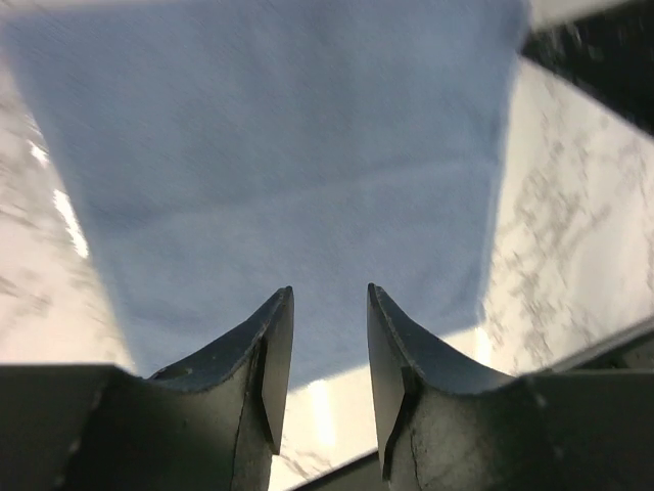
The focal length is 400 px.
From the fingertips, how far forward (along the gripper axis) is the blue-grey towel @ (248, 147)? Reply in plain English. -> It's 9.1 cm.
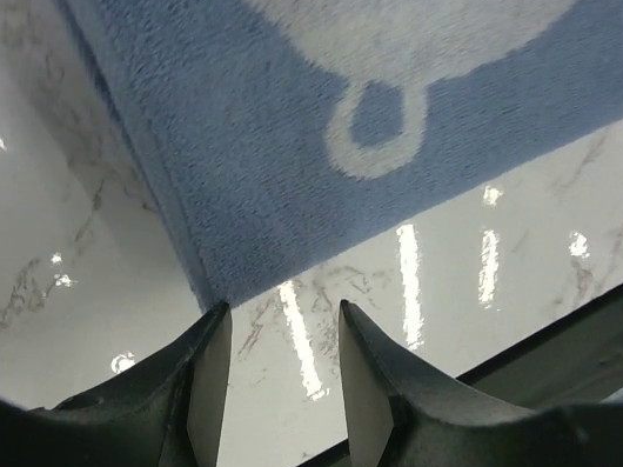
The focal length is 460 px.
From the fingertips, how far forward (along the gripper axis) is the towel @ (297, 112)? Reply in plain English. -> It's 3.6 cm.
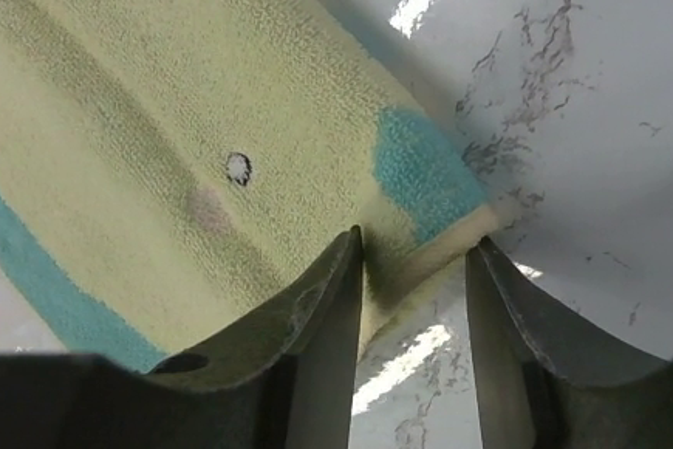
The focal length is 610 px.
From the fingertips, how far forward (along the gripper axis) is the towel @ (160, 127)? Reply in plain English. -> It's 4.5 cm.
